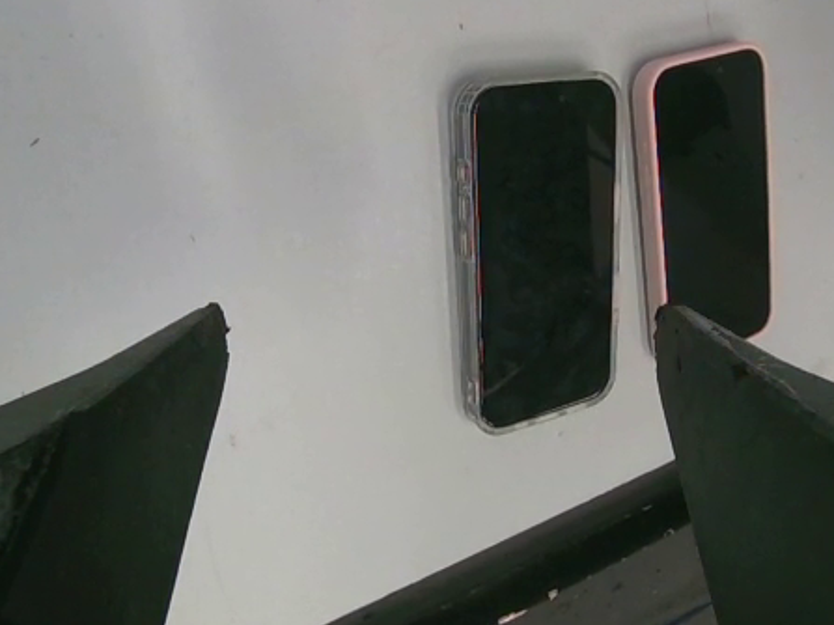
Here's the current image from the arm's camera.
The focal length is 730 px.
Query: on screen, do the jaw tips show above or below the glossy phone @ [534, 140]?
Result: Below.
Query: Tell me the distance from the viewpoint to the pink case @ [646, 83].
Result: Approximately 314 mm.
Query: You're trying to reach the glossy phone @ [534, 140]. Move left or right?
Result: Right.
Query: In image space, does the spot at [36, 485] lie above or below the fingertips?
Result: Below.
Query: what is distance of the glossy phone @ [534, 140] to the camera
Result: Approximately 291 mm.
